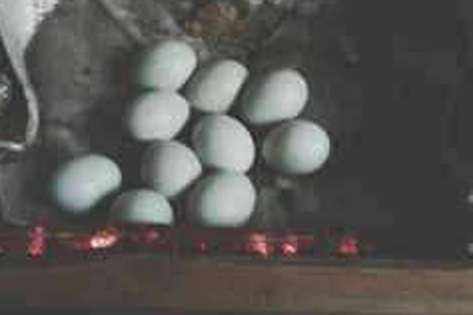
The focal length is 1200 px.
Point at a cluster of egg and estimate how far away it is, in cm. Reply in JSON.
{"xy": [208, 142], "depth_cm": 96.0}
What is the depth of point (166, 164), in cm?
95.3
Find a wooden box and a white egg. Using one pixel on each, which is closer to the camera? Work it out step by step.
Wooden box: pixel (230, 274), depth ≈ 83.3 cm
White egg: pixel (84, 182), depth ≈ 95.4 cm
Comparison: 83.3 < 95.4
Closer: wooden box
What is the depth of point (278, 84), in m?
0.976
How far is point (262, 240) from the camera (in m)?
0.906
